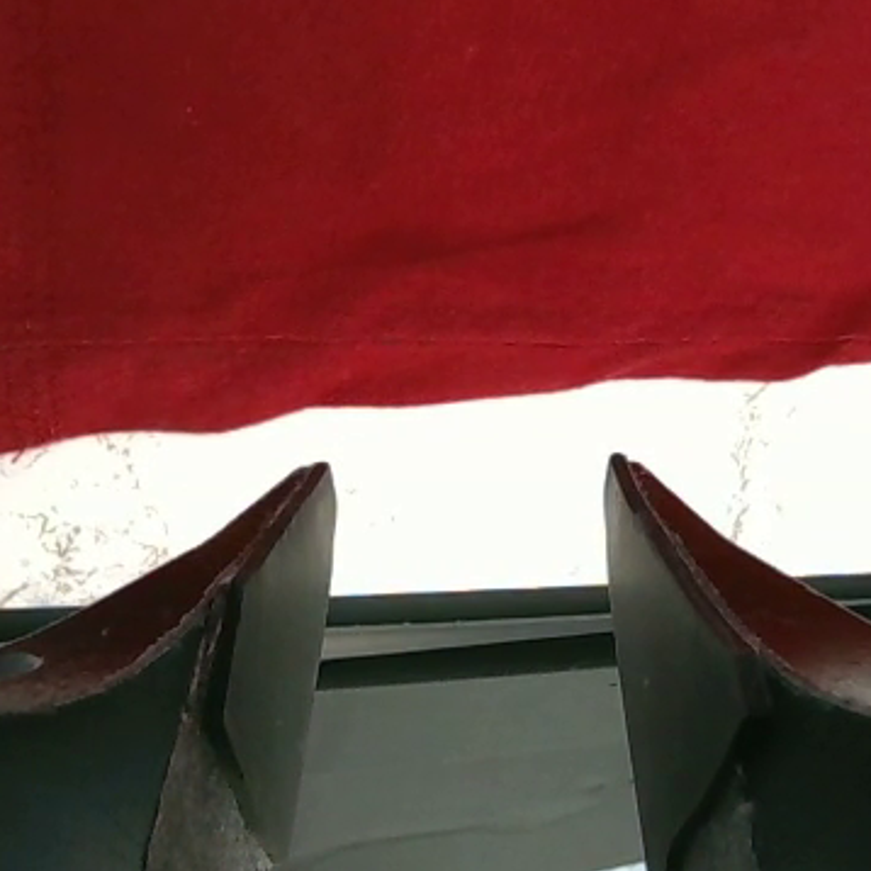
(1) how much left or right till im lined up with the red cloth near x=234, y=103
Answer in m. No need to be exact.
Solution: 0.04 to the left
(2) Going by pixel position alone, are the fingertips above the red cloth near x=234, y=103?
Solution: no
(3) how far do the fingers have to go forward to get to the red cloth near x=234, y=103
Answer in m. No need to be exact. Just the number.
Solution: 0.05
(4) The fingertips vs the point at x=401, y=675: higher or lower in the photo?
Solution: higher
